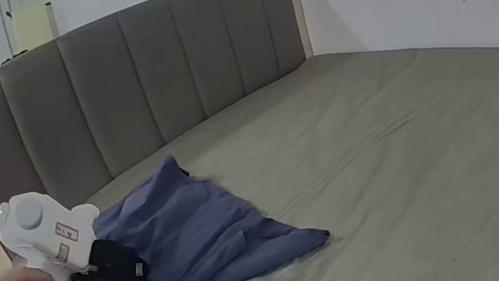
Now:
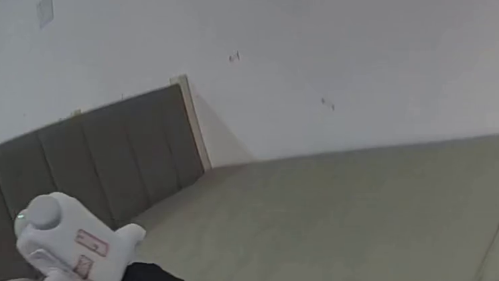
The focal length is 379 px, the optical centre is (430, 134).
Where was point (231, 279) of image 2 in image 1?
[362, 193]
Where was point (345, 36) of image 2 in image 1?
out of view
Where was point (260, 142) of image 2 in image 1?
[373, 30]
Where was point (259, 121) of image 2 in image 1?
[374, 7]
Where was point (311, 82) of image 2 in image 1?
out of view
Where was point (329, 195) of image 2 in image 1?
[468, 97]
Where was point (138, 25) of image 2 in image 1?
out of view
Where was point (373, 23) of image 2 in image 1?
out of view
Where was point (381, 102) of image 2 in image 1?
out of view
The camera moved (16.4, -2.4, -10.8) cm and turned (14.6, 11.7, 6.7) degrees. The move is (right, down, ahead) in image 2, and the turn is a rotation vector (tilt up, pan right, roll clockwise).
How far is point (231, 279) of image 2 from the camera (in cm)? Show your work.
Match in image 1: (362, 193)
Lens distortion: too large to triangulate
Estimated depth ≈ 57.1 cm
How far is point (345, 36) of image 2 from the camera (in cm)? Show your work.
Match in image 1: out of view, so can't triangulate
Estimated depth ≈ 116.2 cm
